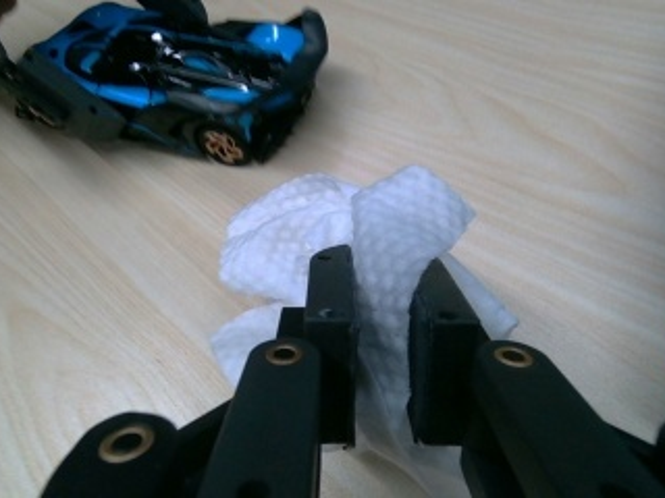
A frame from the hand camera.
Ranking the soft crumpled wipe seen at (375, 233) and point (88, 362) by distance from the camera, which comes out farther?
Point (88, 362), it's more distant.
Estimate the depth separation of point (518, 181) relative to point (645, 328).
Looks like 0.036 meters.
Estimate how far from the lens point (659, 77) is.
Estimated at 0.180 meters.
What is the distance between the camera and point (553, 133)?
0.172 meters or so.
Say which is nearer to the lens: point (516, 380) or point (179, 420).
Point (516, 380) is in front.
